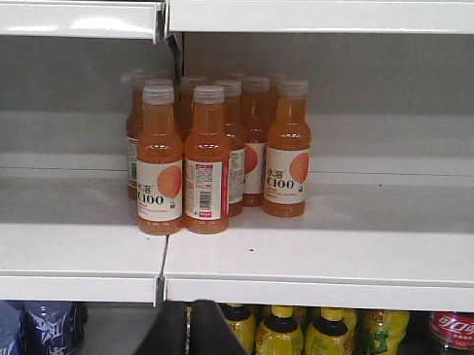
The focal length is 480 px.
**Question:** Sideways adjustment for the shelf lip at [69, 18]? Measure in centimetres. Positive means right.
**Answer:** -10.5

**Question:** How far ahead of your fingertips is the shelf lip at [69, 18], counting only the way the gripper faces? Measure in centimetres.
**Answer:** 38.5

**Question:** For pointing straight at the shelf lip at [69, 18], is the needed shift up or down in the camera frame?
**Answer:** up

